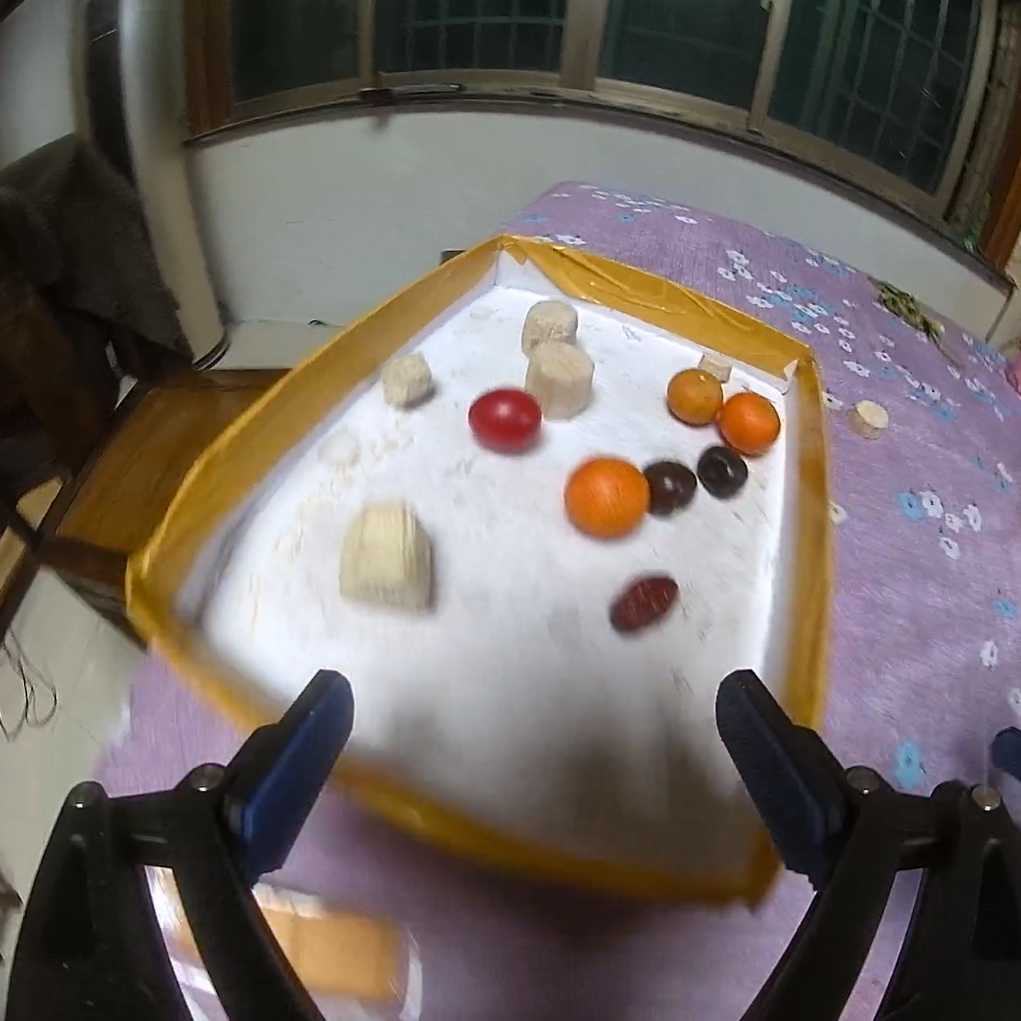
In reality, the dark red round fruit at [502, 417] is 32 mm wide.
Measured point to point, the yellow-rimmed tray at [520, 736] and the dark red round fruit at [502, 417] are 131 mm apart.
